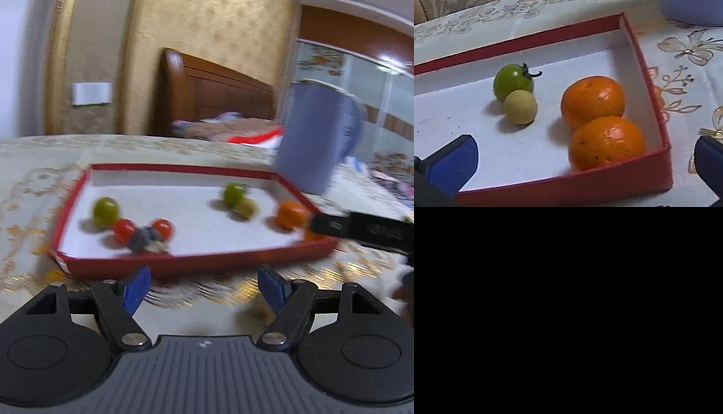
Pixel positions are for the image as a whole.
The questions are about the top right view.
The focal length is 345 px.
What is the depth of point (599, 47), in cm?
34.6
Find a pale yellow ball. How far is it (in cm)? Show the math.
Position in the image: (520, 107)
Edge pixels: (520, 90), (520, 125)
Size in the image = 125 - 90 = 35 px
Real size: about 2.7 cm
Distance from the camera = focal length * real size / size in the image = 345 * 2.7 / 35 = 26.6 cm
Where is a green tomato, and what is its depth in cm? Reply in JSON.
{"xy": [512, 81], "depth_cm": 28.5}
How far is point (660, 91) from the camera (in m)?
0.270
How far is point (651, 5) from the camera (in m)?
0.432
